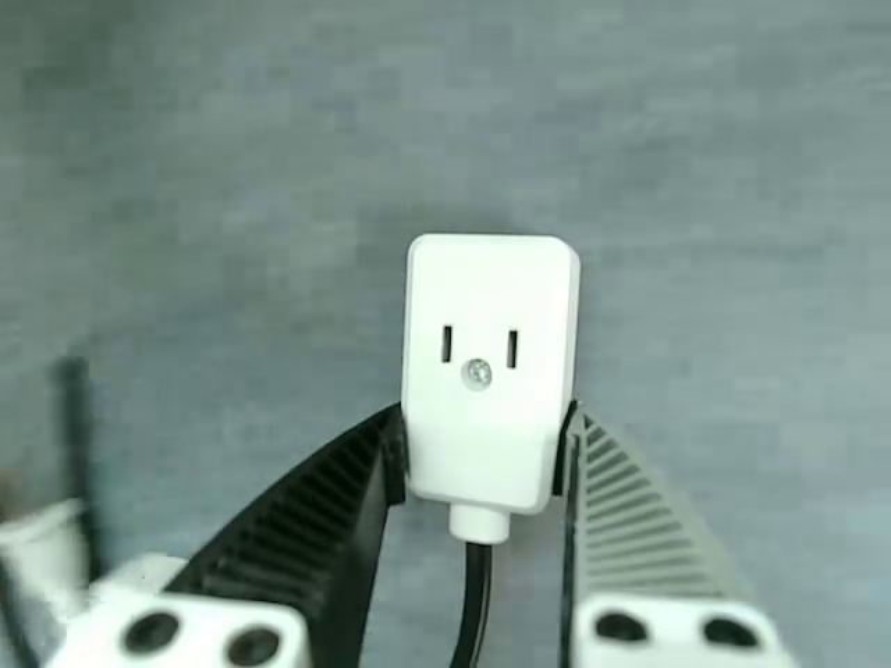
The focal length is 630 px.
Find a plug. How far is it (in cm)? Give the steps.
Pixel: (490, 298)
Opposite edges: (480, 542), (495, 236)
Apparent size = √((495 - 480)² + (542 - 236)²) = 306 px
Physical size ≈ 6.0 cm
Depth = focal length · physical size / apparent size = 630 · 6.0 / 306 = 12.4 cm
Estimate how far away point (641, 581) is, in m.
0.08
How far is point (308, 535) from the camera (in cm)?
9.4
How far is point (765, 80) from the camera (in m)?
0.11
